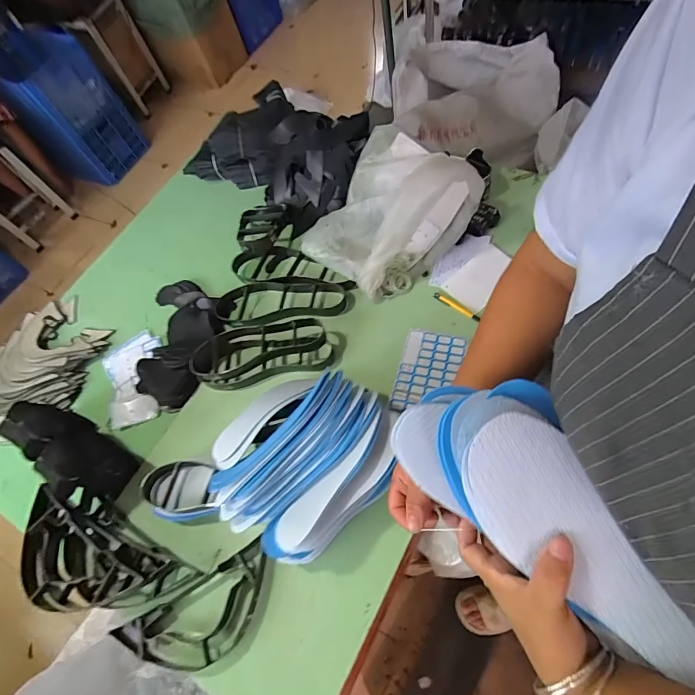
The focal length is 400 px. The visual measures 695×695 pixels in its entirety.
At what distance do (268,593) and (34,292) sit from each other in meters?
2.091

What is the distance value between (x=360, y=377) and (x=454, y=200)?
16.17 inches

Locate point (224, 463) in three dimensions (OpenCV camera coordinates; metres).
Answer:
(-0.198, 0.191, 0.650)

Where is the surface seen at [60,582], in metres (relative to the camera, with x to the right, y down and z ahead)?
(-0.448, 0.370, 0.631)

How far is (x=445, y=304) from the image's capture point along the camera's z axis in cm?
82.7

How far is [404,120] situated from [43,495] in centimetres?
167.7

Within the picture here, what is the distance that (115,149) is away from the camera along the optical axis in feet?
7.348

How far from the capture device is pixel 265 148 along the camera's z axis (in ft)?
3.370

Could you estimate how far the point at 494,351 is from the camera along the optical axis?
1.308 feet

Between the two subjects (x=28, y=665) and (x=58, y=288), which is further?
(x=58, y=288)

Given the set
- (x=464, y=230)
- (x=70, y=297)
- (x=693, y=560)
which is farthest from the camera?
(x=70, y=297)

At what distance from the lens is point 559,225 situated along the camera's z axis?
315 millimetres

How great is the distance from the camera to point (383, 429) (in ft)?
2.063

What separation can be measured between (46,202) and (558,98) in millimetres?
2429

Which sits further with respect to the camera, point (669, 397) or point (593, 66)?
point (593, 66)

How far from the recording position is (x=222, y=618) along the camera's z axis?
627 mm

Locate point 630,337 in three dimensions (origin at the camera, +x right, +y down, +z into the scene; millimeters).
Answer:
(152, -5, 206)

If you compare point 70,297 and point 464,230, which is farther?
point 70,297

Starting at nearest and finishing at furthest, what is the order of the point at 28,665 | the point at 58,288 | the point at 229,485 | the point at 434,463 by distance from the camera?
the point at 434,463, the point at 229,485, the point at 28,665, the point at 58,288

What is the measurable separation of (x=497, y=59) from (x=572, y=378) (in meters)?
1.727

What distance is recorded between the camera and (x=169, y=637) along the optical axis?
0.624 m

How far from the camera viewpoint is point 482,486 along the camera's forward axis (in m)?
0.283

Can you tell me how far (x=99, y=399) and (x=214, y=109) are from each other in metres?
2.231
